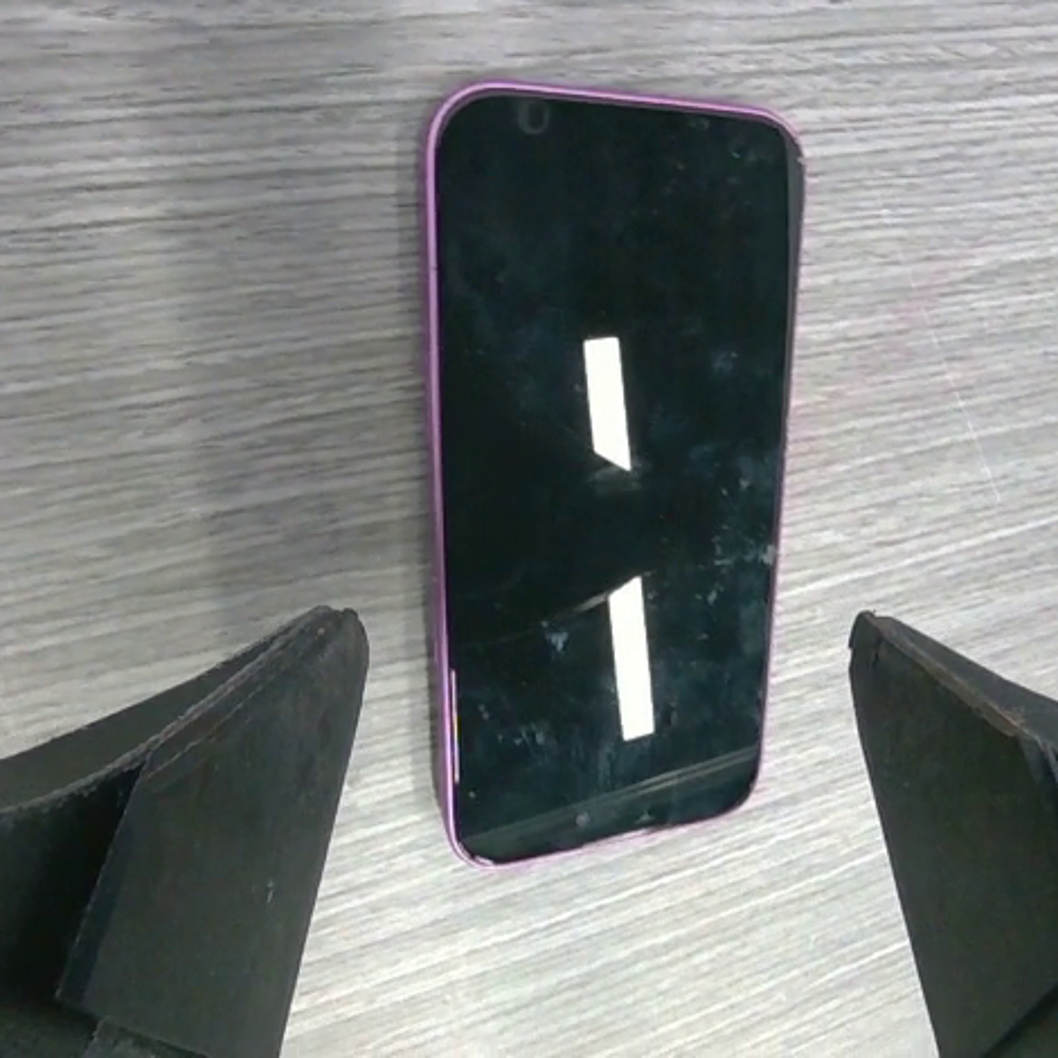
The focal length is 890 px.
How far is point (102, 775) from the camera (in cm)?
8.0
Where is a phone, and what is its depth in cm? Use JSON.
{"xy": [611, 235], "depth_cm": 15.5}
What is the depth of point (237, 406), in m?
0.148
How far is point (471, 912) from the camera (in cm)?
19.3
